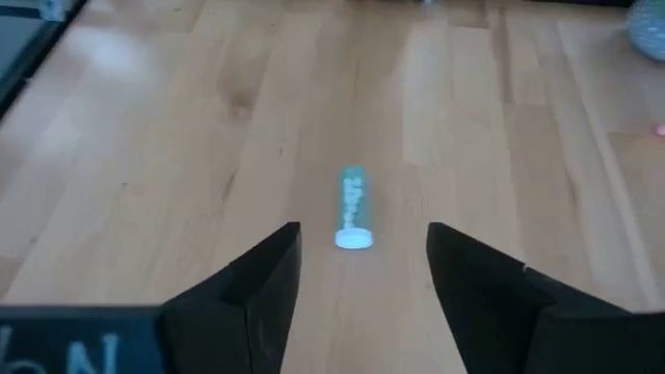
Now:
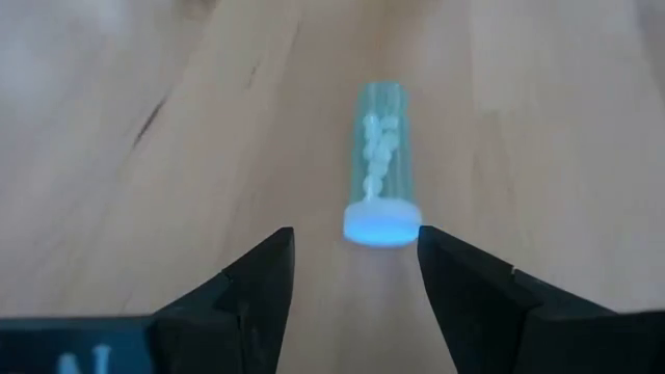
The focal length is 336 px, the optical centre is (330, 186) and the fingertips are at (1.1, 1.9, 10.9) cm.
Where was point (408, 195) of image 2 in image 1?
[367, 225]
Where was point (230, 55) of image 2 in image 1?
[265, 142]
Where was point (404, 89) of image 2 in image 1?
[362, 163]
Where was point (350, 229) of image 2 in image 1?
[338, 240]
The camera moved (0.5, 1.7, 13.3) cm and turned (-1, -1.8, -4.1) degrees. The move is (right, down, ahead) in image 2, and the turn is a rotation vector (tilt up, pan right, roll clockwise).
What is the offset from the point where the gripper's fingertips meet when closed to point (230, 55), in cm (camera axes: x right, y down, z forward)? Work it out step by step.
Same point in image 1: (265, 142)
Lens distortion: small
Without the rotation = (265, 142) rotated by (1, 1.8, 4.1) degrees = (279, 132)
Shift in y = 132 - 55 = 77 px
Pixels from centre = 132 - 186 = -54 px
Depth = (focal length * move down - pixels from centre * move ahead) / shift = (336 * 1.7 - (-54) * 13.3) / 77 = (571.2 - (-718.2)) / 77 = 1289.4 / 77 = 16.7 cm
Right of the camera = (x - centre x) * depth / focal length = (230 - 330) * 16.7 / 336 = -5.0 cm
Down from the camera = (y - centre y) * depth / focal length = (55 - 186) * 16.7 / 336 = -6.5 cm
Offset = (right, down, depth) - fingertips = (-5.0, -6.5, 16.7) - (1.1, 1.9, 10.9) = (-6.1, -8.4, 5.8) cm
Would the fingertips close on that exact spot? no
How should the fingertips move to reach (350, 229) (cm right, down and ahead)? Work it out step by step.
Same point in image 1: (338, 240)
Lens distortion: small
Without the rotation = (338, 240) rotated by (1, 1.8, 4.1) degrees = (345, 235)
Shift in y = 235 - 229 = 6 px, too small to triangulate
Depth ~ 11.3 cm
Right of the camera = (x - centre x) * depth / focal length = (350 - 330) * 11.3 / 336 = 0.7 cm
Down from the camera = (y - centre y) * depth / focal length = (229 - 186) * 11.3 / 336 = 1.4 cm
Offset = (right, down, depth) - fingertips = (0.7, 1.4, 11.3) - (1.1, 1.9, 10.9) = (-0.4, -0.5, 0.4) cm
Would the fingertips close on that exact spot? maybe
